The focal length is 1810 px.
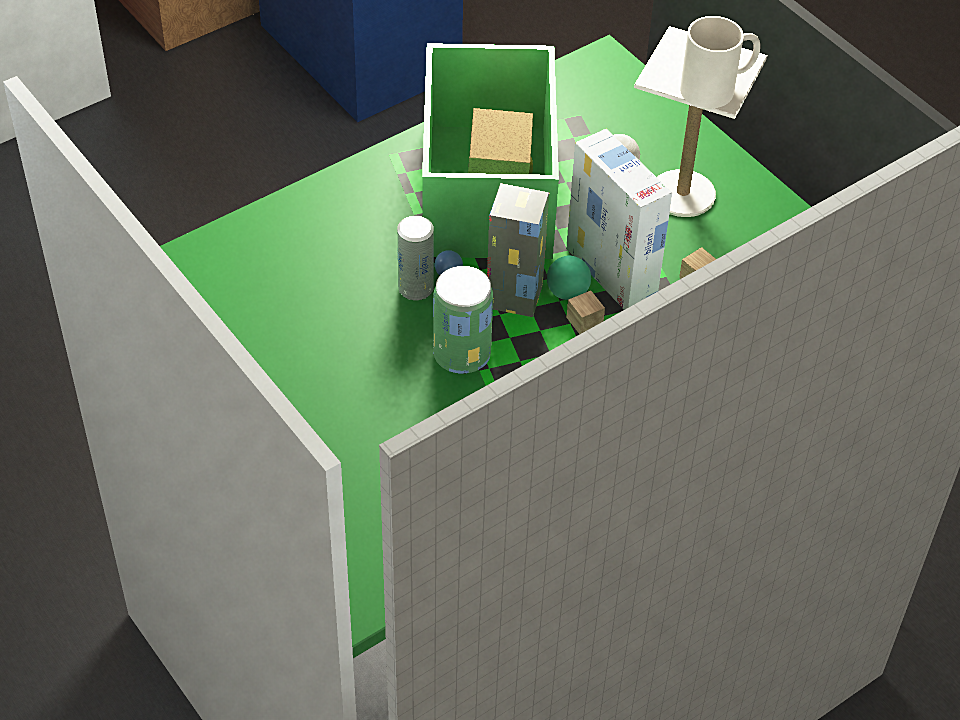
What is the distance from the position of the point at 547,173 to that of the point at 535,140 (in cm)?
15.4

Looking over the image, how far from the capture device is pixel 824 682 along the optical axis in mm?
3169

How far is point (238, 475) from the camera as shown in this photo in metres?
2.31

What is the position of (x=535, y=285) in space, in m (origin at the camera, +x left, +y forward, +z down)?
(-0.081, 2.649, -0.109)

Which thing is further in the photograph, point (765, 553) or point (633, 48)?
point (633, 48)

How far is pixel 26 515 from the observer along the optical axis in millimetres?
3543

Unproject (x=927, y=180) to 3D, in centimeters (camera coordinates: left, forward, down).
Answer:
(-52.8, 213.3, -21.2)

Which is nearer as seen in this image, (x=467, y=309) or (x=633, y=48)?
(x=467, y=309)

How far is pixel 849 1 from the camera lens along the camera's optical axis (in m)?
4.63

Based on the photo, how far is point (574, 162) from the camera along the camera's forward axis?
2.65 meters

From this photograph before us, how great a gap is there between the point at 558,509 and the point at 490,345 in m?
0.56

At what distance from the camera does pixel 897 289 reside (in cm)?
228.2

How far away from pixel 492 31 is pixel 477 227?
190.5cm

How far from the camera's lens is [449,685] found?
223.3 centimetres

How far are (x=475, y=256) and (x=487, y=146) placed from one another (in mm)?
169

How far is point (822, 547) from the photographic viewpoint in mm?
2722
